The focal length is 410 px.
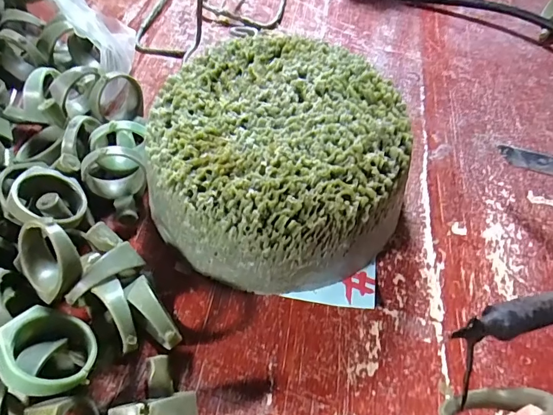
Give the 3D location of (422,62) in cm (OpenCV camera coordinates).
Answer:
(8.6, -8.5, 24.1)

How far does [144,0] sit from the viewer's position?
26.5 cm

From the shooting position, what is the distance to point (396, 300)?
0.164 m

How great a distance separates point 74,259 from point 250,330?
0.220 ft

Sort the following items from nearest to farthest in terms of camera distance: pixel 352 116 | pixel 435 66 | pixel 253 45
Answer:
pixel 352 116 < pixel 253 45 < pixel 435 66

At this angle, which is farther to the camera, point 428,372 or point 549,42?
point 549,42

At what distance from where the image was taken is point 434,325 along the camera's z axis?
0.159 meters

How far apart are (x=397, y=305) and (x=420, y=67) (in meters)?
0.148

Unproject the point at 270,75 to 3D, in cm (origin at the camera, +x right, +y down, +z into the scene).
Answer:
(-0.2, -5.3, 16.5)

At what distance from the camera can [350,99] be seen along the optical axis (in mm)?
159

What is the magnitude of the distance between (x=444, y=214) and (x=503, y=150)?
37 millimetres

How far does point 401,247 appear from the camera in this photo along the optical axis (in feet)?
0.580

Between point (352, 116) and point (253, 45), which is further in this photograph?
point (253, 45)

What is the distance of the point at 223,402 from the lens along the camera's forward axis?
0.142 metres

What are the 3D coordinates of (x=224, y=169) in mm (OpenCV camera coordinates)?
(-18, -13, 140)

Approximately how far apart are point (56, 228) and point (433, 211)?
6.01 inches

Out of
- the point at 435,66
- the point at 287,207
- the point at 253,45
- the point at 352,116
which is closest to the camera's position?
the point at 287,207

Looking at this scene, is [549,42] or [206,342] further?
[549,42]

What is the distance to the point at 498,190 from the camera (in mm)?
194

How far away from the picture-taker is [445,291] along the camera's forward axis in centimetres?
16.6

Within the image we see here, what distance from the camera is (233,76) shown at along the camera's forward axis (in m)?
0.169

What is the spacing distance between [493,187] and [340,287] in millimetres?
92

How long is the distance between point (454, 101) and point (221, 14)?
14.8 cm
